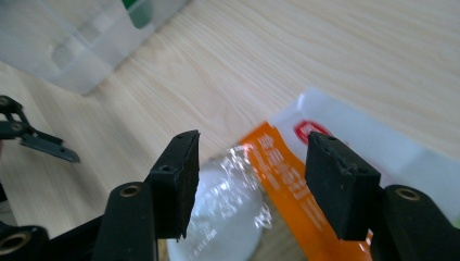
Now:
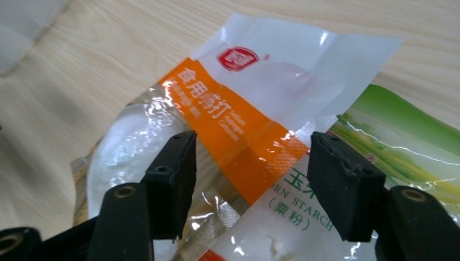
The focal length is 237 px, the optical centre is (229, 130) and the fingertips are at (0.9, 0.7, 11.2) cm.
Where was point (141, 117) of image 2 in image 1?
[221, 175]
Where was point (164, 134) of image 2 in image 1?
[242, 196]
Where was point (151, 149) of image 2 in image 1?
[228, 207]
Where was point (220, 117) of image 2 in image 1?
[302, 199]
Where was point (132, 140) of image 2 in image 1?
[213, 196]
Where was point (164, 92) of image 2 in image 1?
[244, 154]
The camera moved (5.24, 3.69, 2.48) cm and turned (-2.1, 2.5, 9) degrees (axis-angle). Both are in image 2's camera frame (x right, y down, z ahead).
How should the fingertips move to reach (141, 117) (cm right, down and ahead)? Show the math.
Match in image 1: (221, 175)
Lens distortion: small
Without the rotation = (221, 175) rotated by (2.1, -2.5, -9) degrees = (217, 168)
Parallax in x = 217 - 141 = 76 px
Pixels from centre = 217 - 229 = -12 px
Depth = (focal length * move right - pixels from centre * move ahead) / parallax = (237 * 5.24 - (-12) * 2.48) / 76 = (1241.88 - (-29.76)) / 76 = 1271.64 / 76 = 16.7 cm
Right of the camera = (x - centre x) * depth / focal length = (141 - 229) * 16.7 / 237 = -6.2 cm
Down from the camera = (y - centre y) * depth / focal length = (117 - 130) * 16.7 / 237 = -0.9 cm
Offset = (right, down, depth) - fingertips = (-6.2, -0.9, 16.7) - (0.9, 0.7, 11.2) = (-7.1, -1.6, 5.5) cm
Between the fingers? no
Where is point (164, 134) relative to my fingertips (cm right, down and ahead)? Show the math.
Match in image 1: (242, 196)
Lens distortion: small
Without the rotation = (242, 196) rotated by (2.1, -2.5, -9) degrees = (241, 185)
Parallax in x = 241 - 164 = 77 px
Pixels from centre = 241 - 229 = 12 px
Depth = (focal length * move right - pixels from centre * move ahead) / parallax = (237 * 5.24 - 12 * 2.48) / 77 = (1241.88 - 29.76) / 77 = 1212.12 / 77 = 15.7 cm
Right of the camera = (x - centre x) * depth / focal length = (164 - 229) * 15.7 / 237 = -4.3 cm
Down from the camera = (y - centre y) * depth / focal length = (134 - 130) * 15.7 / 237 = 0.3 cm
Offset = (right, down, depth) - fingertips = (-4.3, 0.3, 15.7) - (0.9, 0.7, 11.2) = (-5.2, -0.4, 4.5) cm
Between the fingers? no
